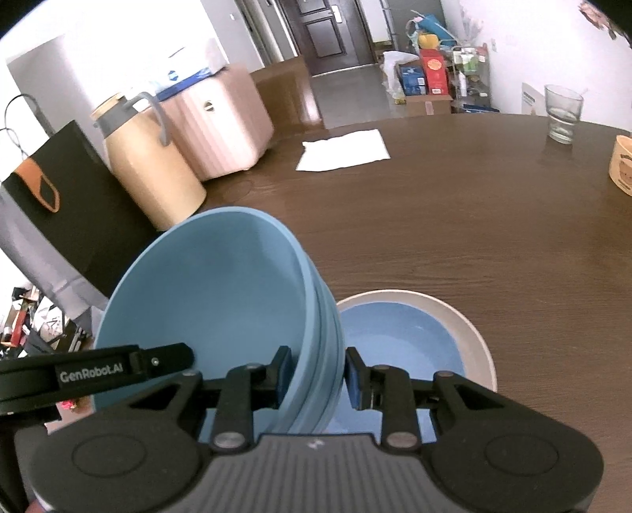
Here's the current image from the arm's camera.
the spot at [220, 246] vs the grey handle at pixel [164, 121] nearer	spot at [220, 246]
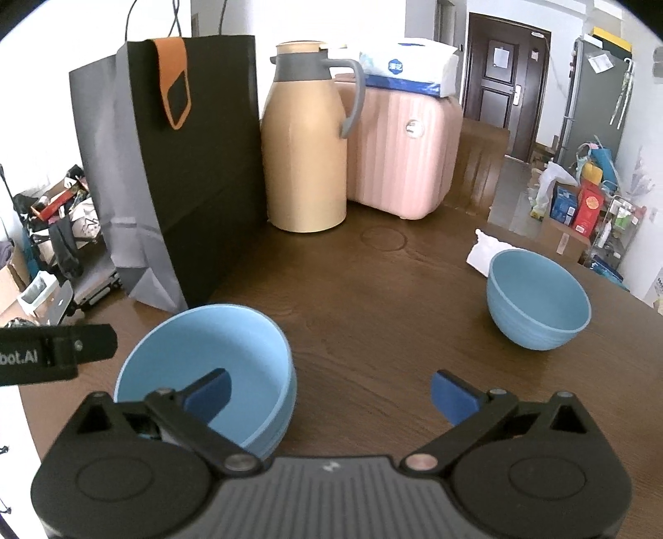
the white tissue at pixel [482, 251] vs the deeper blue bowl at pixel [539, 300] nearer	deeper blue bowl
